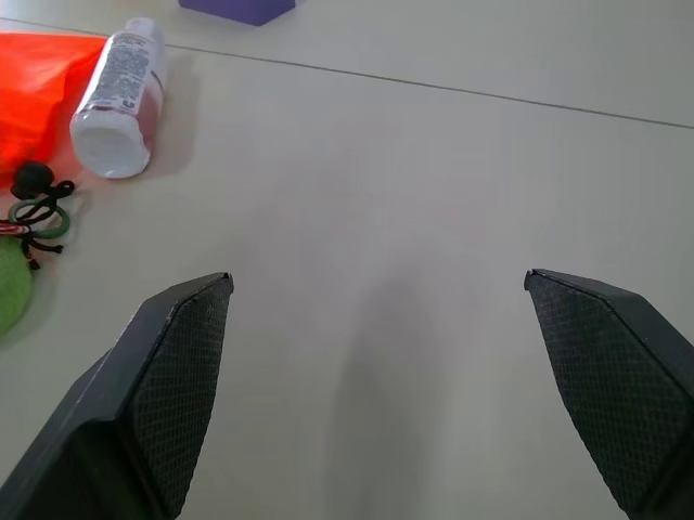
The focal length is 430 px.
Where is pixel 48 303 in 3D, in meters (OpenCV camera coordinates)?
(-0.116, 0.018, 0.168)

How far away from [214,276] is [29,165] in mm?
174

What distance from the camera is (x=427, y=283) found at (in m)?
0.16

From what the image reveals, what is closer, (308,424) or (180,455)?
(180,455)

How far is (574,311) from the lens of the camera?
8.2 cm

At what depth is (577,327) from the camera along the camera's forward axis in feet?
0.26

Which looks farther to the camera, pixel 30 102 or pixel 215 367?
pixel 30 102

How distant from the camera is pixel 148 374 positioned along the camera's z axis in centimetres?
6.0

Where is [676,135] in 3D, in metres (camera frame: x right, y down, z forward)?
(0.173, -0.063, 0.219)

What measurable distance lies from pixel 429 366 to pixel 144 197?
6.23 inches

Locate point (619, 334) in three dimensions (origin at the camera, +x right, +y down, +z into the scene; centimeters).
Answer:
(4.5, 1.2, 6.8)

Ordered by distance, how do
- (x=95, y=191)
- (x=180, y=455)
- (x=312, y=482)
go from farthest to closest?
(x=95, y=191), (x=312, y=482), (x=180, y=455)

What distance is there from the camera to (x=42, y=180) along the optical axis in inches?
8.01

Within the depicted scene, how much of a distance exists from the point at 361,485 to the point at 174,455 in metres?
0.07

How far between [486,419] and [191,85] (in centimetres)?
26.9

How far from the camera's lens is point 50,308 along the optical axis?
0.546 feet

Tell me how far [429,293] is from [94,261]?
0.462 feet

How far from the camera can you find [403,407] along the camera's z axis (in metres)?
0.13

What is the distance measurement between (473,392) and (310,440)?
0.05 meters

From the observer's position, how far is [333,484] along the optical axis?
119mm

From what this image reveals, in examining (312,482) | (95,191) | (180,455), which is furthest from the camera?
(95,191)

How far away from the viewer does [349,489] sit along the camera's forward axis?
118 mm
